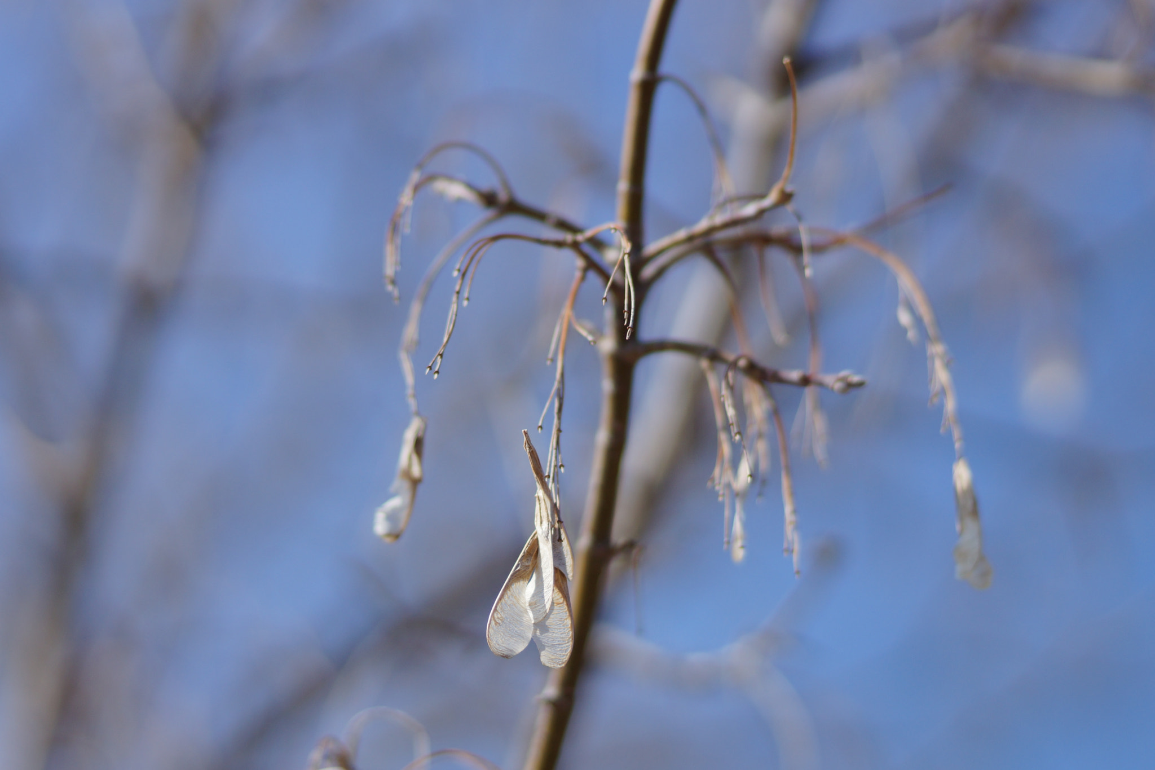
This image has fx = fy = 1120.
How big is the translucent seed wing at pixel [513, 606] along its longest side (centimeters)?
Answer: 2.5 centimeters
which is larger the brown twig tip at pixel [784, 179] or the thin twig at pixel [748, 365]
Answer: the thin twig
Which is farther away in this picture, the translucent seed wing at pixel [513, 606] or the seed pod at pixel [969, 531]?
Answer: the seed pod
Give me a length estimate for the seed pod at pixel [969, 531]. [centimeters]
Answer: 3.0 centimeters
